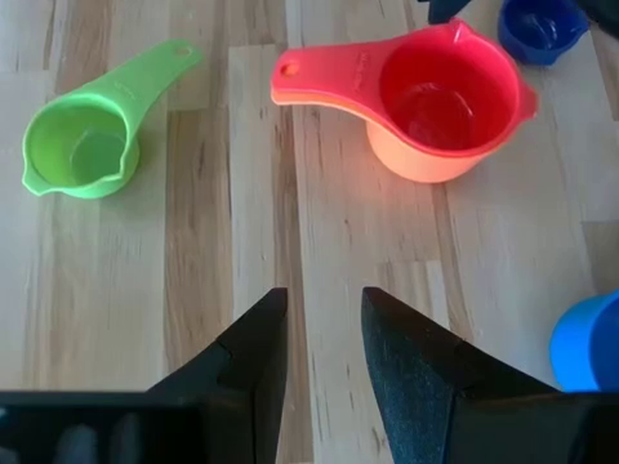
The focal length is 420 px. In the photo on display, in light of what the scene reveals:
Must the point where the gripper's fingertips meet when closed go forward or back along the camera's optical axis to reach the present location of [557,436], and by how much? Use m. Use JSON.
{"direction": "back", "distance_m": 0.068}

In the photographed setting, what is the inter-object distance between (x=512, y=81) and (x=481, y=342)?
0.499 feet

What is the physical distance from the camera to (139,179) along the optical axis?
0.28 m

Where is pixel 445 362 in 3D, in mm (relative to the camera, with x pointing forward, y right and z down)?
(68, 22, 21)

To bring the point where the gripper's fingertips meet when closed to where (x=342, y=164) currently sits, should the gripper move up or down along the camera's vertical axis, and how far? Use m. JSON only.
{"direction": "up", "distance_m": 0.065}

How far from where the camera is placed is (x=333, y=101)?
23.5 centimetres

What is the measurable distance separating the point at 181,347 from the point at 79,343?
6.4 centimetres

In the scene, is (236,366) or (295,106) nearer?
(236,366)

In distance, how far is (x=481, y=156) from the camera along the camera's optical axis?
226 mm

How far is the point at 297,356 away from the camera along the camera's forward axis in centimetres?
25.1

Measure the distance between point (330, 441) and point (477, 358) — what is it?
199mm

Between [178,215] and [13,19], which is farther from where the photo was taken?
[13,19]

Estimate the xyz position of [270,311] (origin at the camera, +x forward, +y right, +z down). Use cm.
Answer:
(8.8, -0.8, 1.7)

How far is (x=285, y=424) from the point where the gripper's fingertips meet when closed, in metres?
0.16

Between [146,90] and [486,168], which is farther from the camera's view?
[486,168]

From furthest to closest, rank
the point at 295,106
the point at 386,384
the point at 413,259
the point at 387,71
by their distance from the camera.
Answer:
the point at 295,106
the point at 413,259
the point at 387,71
the point at 386,384

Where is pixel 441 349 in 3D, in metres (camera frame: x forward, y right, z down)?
(0.072, 0.023, 0.020)

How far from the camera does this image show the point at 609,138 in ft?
0.96

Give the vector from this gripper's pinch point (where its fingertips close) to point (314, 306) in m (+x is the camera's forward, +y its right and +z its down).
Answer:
(0.149, -0.003, 0.026)

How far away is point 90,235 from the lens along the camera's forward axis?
26.6cm

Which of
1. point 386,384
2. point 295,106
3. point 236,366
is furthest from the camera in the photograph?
point 295,106

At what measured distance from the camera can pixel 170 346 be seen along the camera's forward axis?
25.1 cm

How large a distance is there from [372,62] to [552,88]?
15.1 centimetres

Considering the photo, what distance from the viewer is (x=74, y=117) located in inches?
10.21

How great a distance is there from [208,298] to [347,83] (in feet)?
0.50

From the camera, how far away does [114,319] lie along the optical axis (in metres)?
0.25

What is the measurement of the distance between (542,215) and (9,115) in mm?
372
